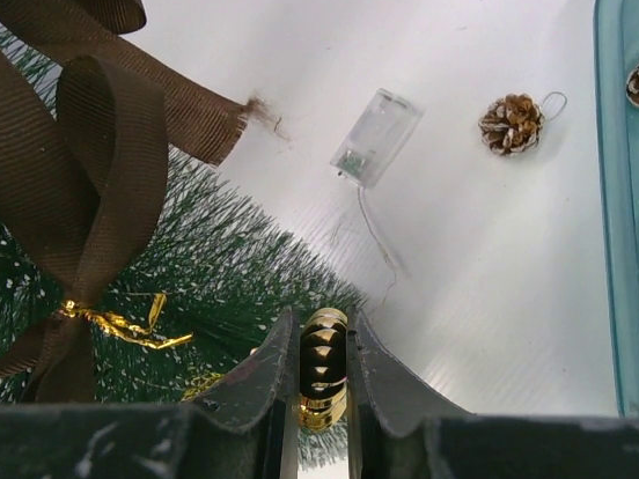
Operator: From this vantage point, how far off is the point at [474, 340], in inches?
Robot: Its depth is about 12.6 inches.
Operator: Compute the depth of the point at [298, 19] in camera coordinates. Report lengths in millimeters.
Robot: Its depth is about 448 millimeters.
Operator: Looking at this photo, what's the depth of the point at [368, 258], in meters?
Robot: 0.365 meters from the camera.
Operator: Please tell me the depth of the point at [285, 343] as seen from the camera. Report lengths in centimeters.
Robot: I'd say 11.0 centimeters.
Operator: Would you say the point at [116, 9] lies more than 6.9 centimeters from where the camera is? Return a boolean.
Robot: true
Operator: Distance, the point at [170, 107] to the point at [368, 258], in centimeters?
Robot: Just about 26.8 centimeters.
